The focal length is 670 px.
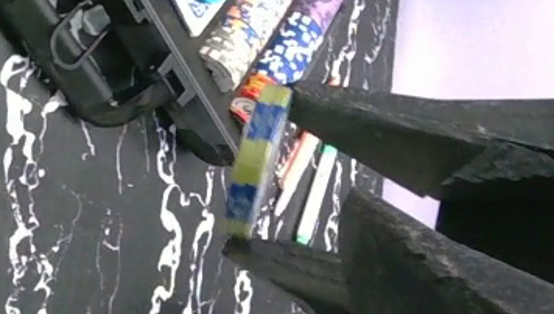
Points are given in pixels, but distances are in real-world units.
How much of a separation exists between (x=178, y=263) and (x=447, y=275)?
44.5 centimetres

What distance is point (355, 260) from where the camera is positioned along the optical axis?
0.13 meters

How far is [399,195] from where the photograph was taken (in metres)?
0.83

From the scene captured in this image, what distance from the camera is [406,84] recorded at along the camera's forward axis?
85.3 cm

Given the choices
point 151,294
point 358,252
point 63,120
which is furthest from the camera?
point 151,294

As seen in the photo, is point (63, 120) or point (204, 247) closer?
point (63, 120)

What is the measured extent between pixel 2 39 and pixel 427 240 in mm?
323

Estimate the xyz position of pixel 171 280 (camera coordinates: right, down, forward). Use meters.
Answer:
(-0.082, 0.095, 0.521)

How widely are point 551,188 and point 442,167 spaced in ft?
0.09

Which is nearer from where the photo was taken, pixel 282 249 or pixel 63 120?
pixel 282 249

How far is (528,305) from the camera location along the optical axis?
0.08m

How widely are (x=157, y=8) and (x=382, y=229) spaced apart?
1.024 feet

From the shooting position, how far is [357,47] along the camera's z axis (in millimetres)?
737

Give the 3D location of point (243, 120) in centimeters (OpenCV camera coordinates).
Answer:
(-2.5, -2.6, 47.3)

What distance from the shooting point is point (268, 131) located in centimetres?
15.7

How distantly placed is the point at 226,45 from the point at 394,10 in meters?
0.41

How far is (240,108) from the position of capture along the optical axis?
48.3 centimetres

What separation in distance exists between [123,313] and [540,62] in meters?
0.55

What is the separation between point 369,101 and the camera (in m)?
0.18

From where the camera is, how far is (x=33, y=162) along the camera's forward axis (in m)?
0.40

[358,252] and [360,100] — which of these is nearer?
[358,252]

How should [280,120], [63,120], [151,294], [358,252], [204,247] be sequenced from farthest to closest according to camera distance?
[204,247], [151,294], [63,120], [280,120], [358,252]

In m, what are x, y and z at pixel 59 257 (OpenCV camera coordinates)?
(-0.139, 0.064, 0.421)
